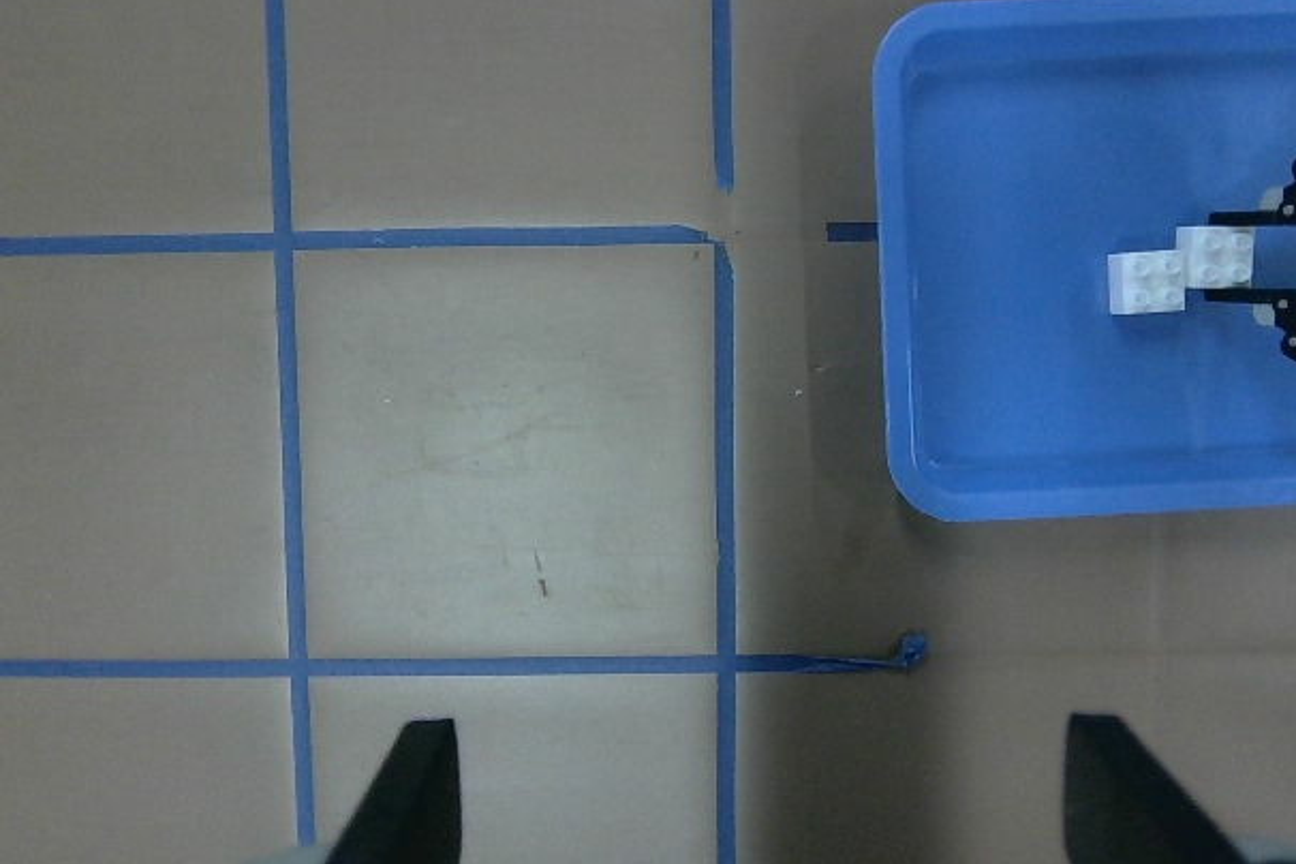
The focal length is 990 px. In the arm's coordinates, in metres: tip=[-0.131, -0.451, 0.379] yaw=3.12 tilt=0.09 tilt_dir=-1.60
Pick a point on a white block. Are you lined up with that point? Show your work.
White block: pixel (1147, 276)
Going straight down, the gripper lands at: (719, 457)
Offset right in the picture ≈ 0.225 m
Offset up in the picture ≈ 0.093 m
Picture right, in the arm's axes = (cos(yaw), sin(yaw)) = (cos(3.12), sin(3.12)) = (-1.000, 0.022)
Picture up, in the arm's axes = (-sin(yaw), cos(yaw)) = (-0.022, -1.000)
Move = offset right × picture right + offset up × picture up = 0.225 × (-1.000, 0.022) + 0.093 × (-0.022, -1.000) = (-0.227, -0.088) m
Target = tip + move = (-0.131, -0.451) + (-0.227, -0.088) = (-0.358, -0.539) m
Distance to move = √((-0.227)² + (-0.088)²) = 0.243 m
Lined up (within 0.02 m)? 0.243 ≥ 0.02, so no
